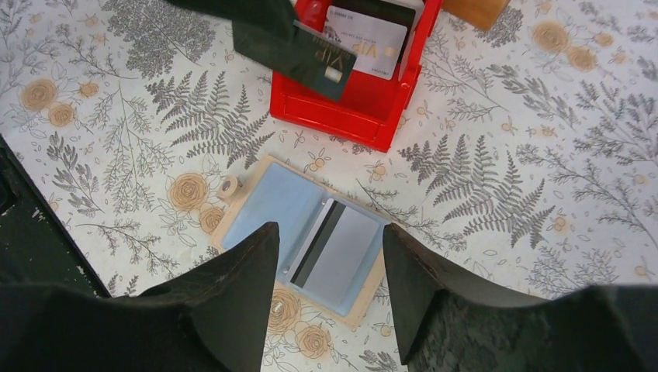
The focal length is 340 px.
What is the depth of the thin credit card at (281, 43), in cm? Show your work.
Physical size ≈ 7.7 cm
Edges: (236, 21), (347, 77)
Apparent size = √((347 − 236)² + (77 − 21)²) = 124 px
Distance = focal length × physical size / apparent size = 340 × 7.7 / 124 = 21.1 cm
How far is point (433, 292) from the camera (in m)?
0.076
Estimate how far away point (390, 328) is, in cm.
29.8
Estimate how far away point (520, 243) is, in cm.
31.4
